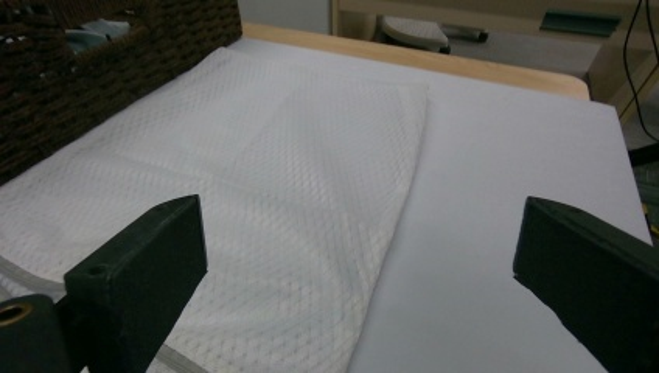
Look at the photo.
- the spot at (457, 22) or the spot at (596, 171) farther away: The spot at (457, 22)
- the spot at (378, 232) depth (from camera): 22 cm
- distance camera to the spot at (243, 31): 49 cm
- the spot at (322, 261) z distance from camera: 21 cm
- depth order the spot at (428, 61) vs the spot at (456, 356) - farther: The spot at (428, 61)
